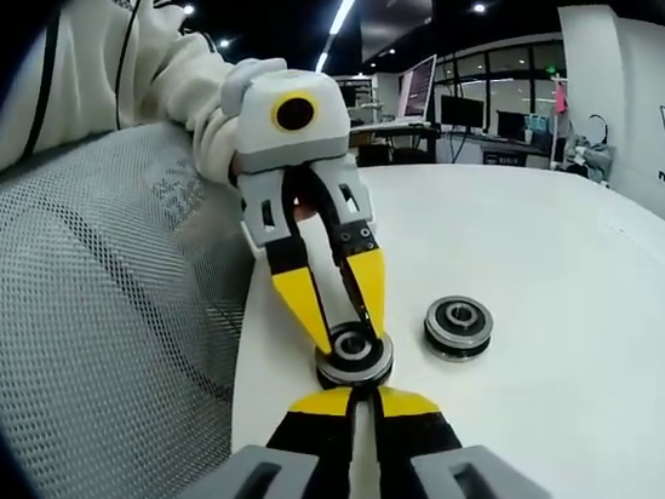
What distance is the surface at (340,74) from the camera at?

434.3 cm

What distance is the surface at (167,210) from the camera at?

19.0 cm

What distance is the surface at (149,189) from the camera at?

17.6 cm

